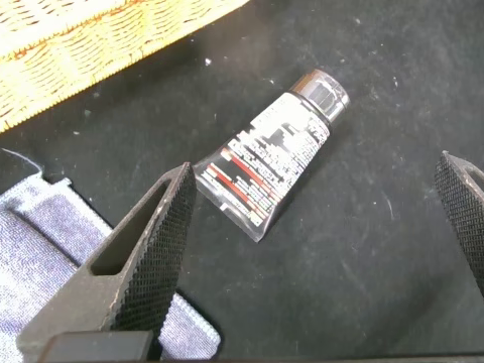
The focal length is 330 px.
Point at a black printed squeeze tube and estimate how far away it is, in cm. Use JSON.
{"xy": [249, 174], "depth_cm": 24.3}
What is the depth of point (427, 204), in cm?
28.7
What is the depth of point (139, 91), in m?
0.26
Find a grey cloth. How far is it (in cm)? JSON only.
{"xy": [40, 231], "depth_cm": 20.8}
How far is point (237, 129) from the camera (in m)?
0.27
